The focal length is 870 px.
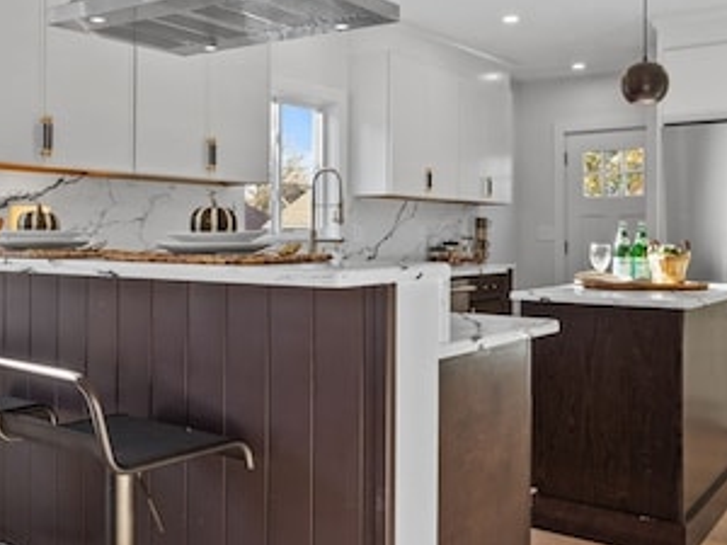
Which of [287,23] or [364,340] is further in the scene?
[287,23]

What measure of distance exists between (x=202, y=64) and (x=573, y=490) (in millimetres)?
2466

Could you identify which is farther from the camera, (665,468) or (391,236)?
(391,236)

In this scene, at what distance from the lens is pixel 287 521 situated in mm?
1727

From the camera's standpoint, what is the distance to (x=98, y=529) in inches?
81.3

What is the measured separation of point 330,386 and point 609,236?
19.6 ft

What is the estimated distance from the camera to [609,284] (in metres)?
3.59

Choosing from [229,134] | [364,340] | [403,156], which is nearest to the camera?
[364,340]

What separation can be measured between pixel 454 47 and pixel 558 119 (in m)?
1.66

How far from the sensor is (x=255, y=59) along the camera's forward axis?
4332mm

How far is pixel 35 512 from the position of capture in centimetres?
221

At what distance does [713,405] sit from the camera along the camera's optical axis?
3679 mm

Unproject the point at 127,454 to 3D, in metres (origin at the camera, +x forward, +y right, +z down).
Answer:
(1.55, -0.43, 0.33)

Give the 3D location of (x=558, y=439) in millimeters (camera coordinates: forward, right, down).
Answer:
(3474, 750, 648)

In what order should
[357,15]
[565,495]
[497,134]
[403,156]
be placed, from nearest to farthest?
[357,15]
[565,495]
[403,156]
[497,134]

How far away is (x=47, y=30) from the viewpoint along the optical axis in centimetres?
337

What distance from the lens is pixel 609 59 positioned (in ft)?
22.0

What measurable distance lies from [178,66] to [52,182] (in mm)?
772

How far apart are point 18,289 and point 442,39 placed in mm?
4322

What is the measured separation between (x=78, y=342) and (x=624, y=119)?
591cm

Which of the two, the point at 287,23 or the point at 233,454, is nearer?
the point at 233,454

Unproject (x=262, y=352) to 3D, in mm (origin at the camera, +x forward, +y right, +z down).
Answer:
(1742, -204, 159)

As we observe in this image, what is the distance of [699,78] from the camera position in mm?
5424
